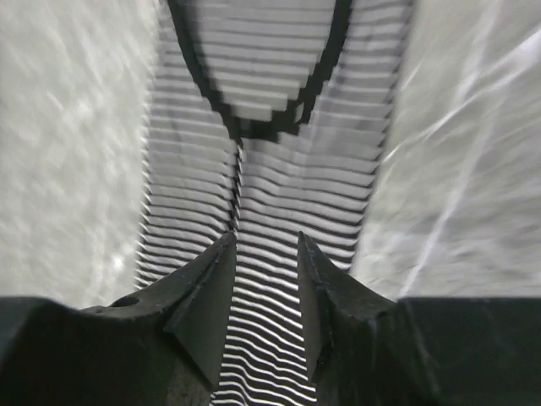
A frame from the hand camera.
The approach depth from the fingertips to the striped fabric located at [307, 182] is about 0.09 m.
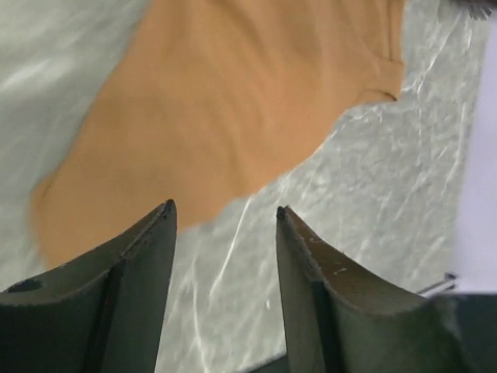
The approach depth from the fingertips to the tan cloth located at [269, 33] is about 0.25 m.
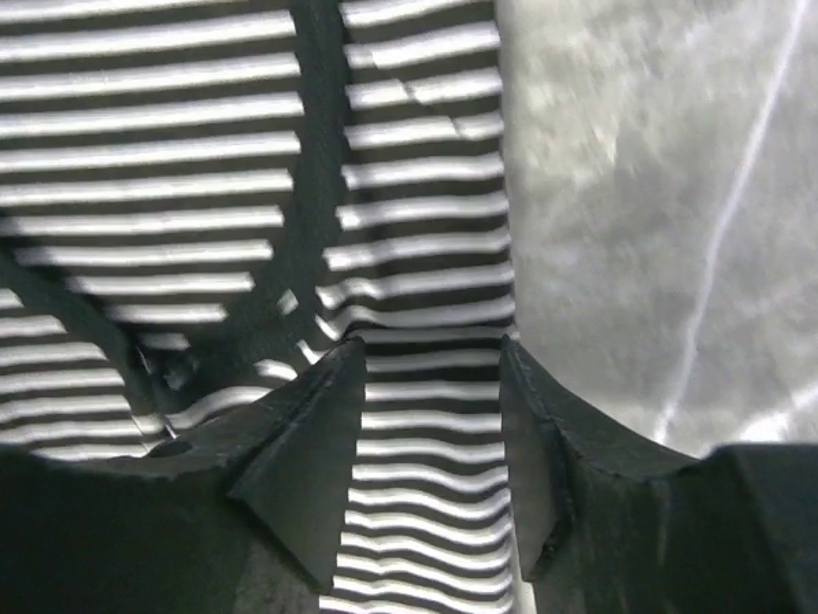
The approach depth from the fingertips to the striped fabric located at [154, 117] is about 0.04 m.
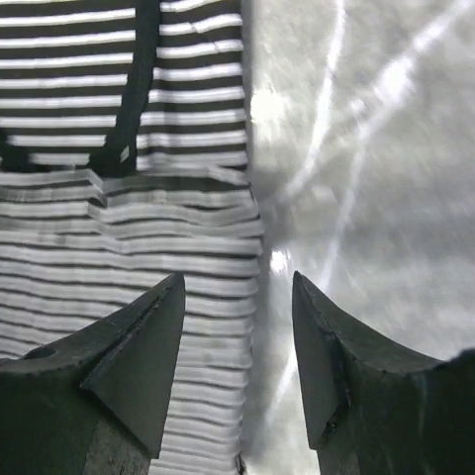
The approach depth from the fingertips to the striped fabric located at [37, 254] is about 0.05 m.
